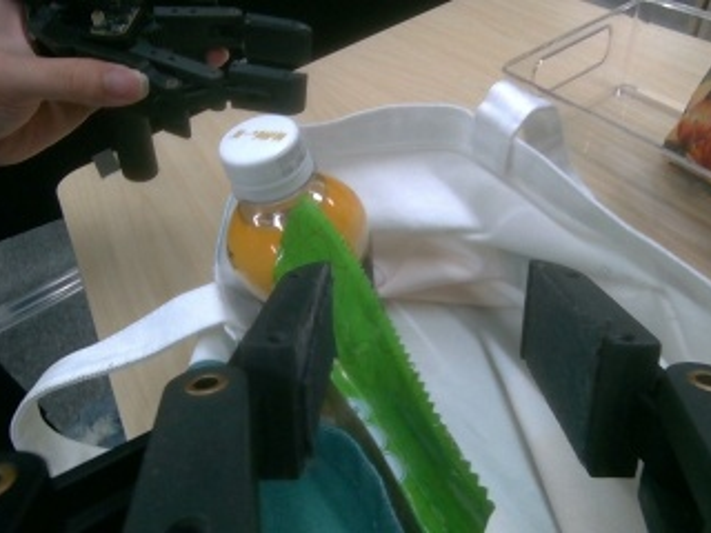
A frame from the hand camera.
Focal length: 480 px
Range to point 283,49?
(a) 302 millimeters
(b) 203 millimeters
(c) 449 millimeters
(a)

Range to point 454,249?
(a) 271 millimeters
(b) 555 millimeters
(a)

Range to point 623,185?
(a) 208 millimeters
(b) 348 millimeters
(b)

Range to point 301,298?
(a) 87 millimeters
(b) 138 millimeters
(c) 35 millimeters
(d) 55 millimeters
(a)

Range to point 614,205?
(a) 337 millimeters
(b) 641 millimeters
(a)

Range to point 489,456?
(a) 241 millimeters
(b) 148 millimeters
(a)

